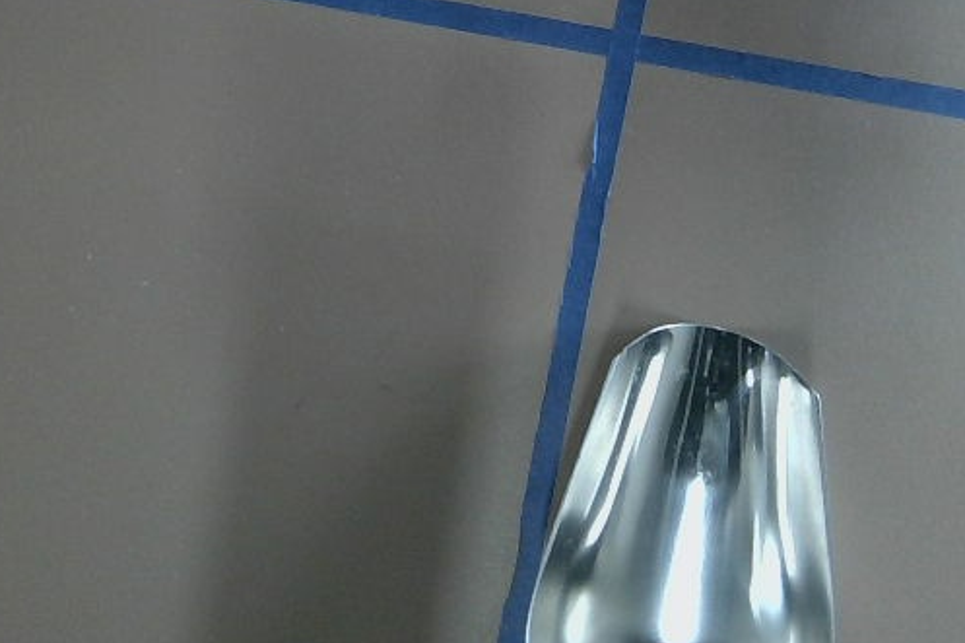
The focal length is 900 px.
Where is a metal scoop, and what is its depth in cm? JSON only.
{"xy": [690, 548], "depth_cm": 30.1}
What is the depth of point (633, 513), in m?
0.303
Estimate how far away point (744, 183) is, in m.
0.322
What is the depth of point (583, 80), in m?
0.325
